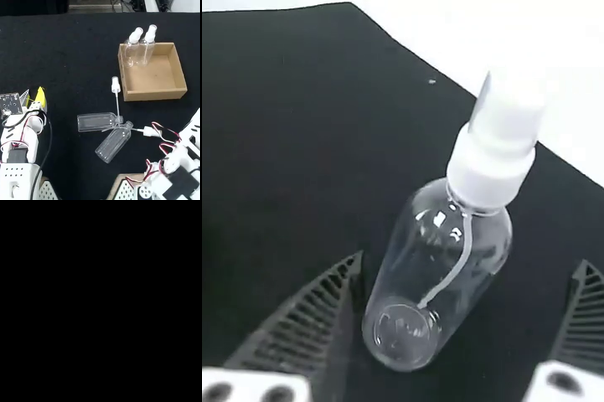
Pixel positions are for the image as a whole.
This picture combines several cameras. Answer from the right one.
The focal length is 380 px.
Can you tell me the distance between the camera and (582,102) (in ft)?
1.162

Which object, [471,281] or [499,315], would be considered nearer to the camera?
[471,281]

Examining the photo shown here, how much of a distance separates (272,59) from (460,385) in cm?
29.6

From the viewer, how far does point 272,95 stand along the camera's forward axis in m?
0.299

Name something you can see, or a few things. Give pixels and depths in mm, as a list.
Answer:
- standing bottle [428, 281]: 137 mm

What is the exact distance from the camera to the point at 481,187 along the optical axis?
108 millimetres

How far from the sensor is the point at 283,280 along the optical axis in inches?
7.69

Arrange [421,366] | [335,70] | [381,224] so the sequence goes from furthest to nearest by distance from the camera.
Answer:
[335,70] > [381,224] > [421,366]

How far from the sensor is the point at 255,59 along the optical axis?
32.6 cm

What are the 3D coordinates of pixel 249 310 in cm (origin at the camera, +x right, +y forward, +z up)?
(-7.2, 18.0, -5.1)

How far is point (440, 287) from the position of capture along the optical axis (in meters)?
0.137

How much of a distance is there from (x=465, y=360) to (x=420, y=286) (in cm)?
7.3

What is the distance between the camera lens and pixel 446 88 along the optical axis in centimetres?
38.6

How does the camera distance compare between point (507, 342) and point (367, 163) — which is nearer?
point (507, 342)

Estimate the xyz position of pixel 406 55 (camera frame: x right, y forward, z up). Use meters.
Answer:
(0.004, 0.410, 0.158)

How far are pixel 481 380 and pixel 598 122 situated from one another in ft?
0.890

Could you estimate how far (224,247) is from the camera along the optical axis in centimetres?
20.2

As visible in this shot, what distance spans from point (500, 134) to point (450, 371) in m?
0.132
